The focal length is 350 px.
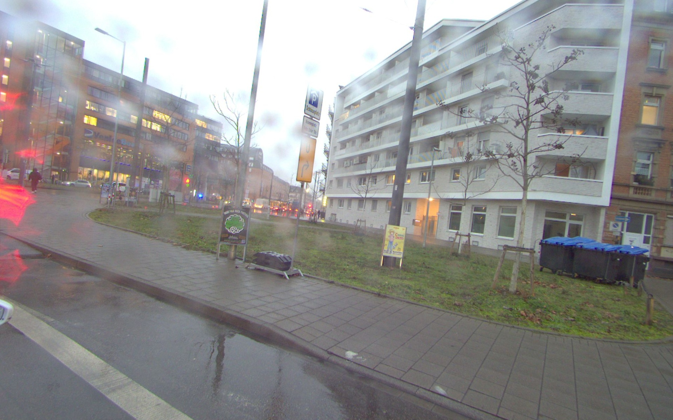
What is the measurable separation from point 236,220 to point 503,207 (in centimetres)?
2417

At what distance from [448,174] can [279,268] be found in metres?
27.7

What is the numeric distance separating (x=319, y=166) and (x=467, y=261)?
388 inches

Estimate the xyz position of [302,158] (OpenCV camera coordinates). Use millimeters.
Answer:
(-711, -1185, 6951)

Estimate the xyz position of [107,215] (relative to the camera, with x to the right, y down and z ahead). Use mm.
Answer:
(-9743, -150, 14641)

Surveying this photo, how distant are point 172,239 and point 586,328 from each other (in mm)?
10064

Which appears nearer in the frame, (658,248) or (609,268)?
(609,268)

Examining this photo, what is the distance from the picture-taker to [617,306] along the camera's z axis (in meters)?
8.49

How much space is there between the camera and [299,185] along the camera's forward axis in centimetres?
705

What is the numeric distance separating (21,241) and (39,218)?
431 centimetres

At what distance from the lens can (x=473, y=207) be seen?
29693 mm

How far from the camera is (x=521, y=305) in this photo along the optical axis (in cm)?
700

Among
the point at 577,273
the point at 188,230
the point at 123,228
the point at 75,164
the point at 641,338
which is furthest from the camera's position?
the point at 75,164

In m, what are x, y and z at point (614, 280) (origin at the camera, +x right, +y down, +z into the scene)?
(10.18, 2.15, 12.71)

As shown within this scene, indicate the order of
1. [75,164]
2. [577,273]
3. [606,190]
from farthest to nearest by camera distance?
[75,164] > [606,190] > [577,273]

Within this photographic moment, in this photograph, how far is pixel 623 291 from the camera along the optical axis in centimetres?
1138

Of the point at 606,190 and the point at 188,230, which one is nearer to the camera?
the point at 188,230

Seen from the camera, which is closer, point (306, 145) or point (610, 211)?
point (306, 145)

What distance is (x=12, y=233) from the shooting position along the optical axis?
8497 mm

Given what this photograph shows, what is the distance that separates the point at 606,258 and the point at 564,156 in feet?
26.9

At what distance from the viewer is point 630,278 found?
492 inches

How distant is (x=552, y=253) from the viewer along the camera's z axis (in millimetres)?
14065

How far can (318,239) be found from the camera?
16244 mm
